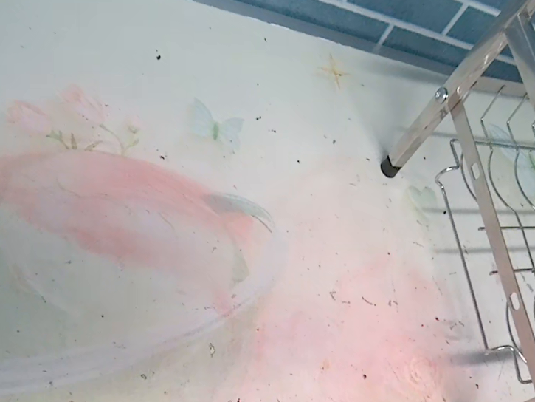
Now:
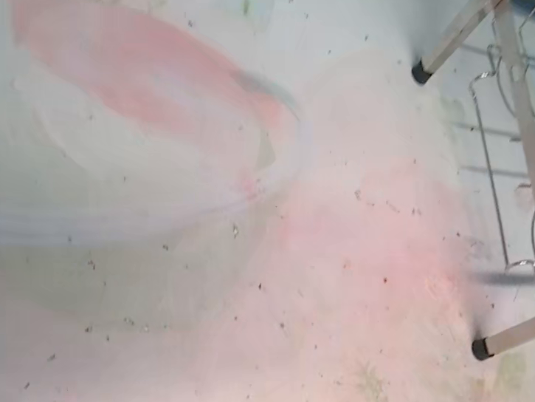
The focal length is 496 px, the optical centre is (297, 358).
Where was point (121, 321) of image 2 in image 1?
out of view
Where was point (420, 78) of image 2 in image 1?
[389, 173]
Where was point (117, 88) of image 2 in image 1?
[93, 228]
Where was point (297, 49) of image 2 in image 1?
[266, 163]
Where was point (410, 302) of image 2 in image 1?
[391, 394]
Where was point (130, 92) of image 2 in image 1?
[105, 231]
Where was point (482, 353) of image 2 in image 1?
out of view
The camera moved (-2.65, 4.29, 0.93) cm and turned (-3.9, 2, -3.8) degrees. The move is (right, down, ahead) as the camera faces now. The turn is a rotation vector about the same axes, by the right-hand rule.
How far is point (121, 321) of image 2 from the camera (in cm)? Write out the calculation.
In image 1: out of view, so can't triangulate
Depth ≈ 26.5 cm
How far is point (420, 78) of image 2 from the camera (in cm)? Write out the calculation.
In image 1: (389, 173)
Lens distortion: small, but non-square pixels can throw off triangulation
Depth ≈ 41.6 cm
